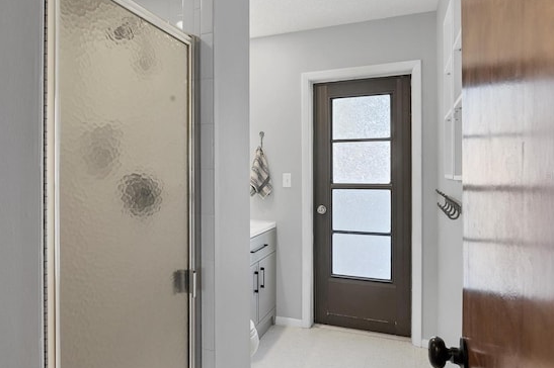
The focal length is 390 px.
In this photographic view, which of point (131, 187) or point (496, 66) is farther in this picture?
point (131, 187)

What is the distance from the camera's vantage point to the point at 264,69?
11.4 ft

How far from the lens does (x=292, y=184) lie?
3421 millimetres

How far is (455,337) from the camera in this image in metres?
1.97

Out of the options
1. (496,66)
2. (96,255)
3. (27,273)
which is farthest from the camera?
(96,255)

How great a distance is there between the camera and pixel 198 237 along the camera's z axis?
140 cm

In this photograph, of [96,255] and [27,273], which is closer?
[27,273]

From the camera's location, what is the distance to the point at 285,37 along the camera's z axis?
11.2 ft

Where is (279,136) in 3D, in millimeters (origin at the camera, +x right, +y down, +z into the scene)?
(15, -416, 3450)

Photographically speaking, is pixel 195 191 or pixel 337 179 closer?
pixel 195 191

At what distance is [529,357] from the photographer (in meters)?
0.47

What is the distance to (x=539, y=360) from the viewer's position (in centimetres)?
44

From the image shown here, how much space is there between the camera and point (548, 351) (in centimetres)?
41

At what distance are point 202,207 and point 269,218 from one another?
2126mm

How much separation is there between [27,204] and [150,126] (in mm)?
456

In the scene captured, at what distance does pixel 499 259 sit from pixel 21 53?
96 centimetres

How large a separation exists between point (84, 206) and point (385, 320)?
2.94 m

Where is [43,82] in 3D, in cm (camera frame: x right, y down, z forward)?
(-51, -22, 83)

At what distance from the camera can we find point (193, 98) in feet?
4.50

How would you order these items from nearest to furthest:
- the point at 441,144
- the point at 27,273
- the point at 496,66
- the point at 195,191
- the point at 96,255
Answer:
the point at 496,66 < the point at 27,273 < the point at 96,255 < the point at 195,191 < the point at 441,144

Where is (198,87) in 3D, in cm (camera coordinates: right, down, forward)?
(-29, -35, 139)

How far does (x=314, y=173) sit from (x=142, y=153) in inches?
95.3

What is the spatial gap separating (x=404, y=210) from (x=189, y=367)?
2.34m
